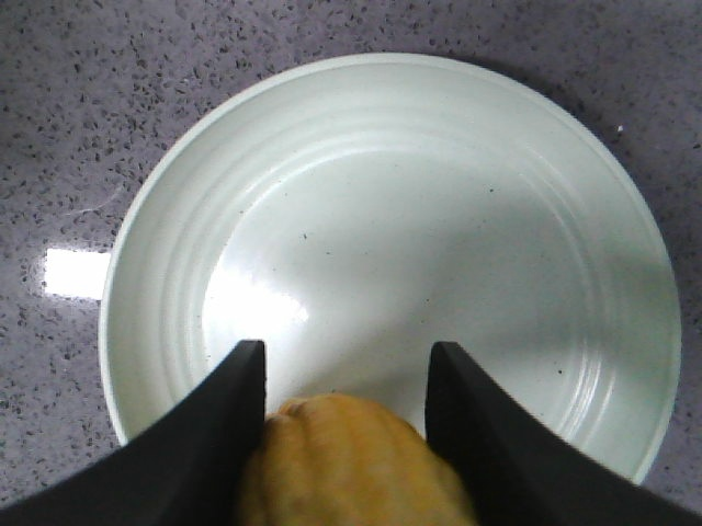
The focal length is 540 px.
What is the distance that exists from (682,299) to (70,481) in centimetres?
21.8

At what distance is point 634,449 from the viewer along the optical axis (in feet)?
0.624

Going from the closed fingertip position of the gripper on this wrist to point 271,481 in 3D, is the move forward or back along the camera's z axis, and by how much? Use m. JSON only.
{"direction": "back", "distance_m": 0.030}

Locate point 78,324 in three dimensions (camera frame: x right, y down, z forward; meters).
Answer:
(-0.109, 0.032, 0.221)

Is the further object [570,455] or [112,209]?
[112,209]

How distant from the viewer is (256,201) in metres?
0.202

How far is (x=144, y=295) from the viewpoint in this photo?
0.650 feet

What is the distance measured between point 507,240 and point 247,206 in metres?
0.096

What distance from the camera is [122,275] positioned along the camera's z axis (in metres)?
0.191

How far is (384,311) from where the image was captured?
209 millimetres

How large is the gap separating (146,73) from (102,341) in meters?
0.101

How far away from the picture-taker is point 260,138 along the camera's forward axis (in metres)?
0.190

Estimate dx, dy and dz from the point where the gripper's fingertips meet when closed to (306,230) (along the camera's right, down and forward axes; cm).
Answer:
(-1.6, -3.6, 8.5)

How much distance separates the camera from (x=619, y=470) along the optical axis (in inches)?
7.59

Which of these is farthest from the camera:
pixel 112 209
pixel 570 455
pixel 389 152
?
pixel 112 209

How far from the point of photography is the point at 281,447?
9.7 cm

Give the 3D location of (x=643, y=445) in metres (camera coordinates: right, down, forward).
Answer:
(0.101, 0.068, 0.189)

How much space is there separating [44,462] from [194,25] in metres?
0.187

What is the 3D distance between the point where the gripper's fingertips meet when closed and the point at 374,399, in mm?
96

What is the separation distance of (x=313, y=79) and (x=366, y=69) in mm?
18

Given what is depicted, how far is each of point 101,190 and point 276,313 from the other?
0.085 meters

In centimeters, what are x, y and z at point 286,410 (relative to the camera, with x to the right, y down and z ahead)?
(-1.3, 3.4, 11.3)

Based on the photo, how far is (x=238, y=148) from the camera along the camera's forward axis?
191mm

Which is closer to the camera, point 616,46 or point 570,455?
point 570,455

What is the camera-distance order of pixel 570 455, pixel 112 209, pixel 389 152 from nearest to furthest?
1. pixel 570 455
2. pixel 389 152
3. pixel 112 209

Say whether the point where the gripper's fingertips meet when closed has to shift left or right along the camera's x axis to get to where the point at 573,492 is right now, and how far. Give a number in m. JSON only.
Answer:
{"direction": "right", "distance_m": 0.027}

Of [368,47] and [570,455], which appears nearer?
[570,455]
